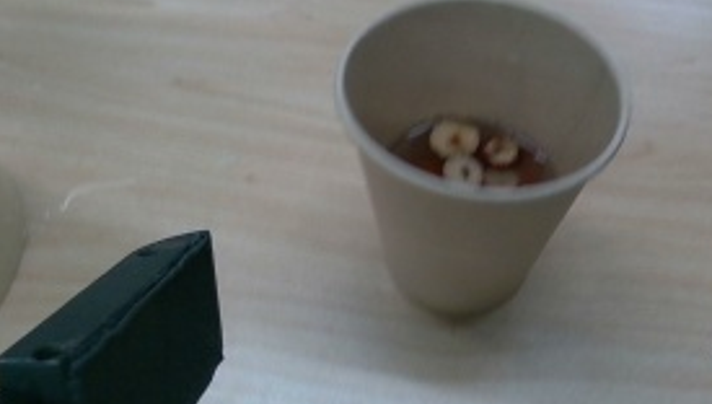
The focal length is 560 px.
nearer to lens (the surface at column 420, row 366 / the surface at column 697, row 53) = surface at column 420, row 366
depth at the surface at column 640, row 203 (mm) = 212
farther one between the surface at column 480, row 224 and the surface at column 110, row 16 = surface at column 110, row 16
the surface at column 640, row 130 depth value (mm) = 234
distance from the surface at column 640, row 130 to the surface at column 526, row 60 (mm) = 97
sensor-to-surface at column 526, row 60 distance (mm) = 170
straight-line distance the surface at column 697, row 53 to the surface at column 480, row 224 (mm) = 206
